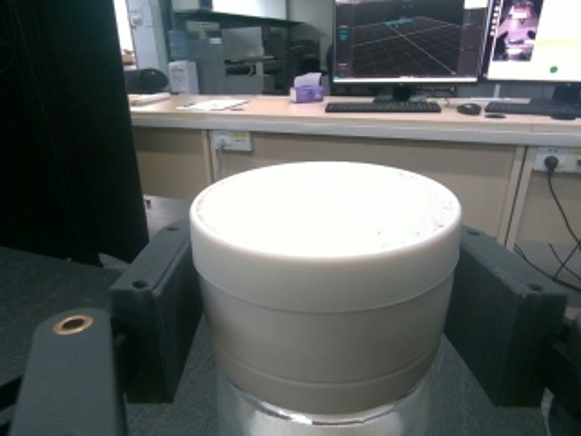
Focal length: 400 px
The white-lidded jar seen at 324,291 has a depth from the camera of 6.0 cm.
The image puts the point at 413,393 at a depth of 7.6 cm.
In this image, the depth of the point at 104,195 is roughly 142.6 cm.
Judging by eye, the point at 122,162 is 134.4 cm from the camera.
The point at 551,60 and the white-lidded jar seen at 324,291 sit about 180.5 cm from each other.
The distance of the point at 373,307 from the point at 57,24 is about 149.4 cm.
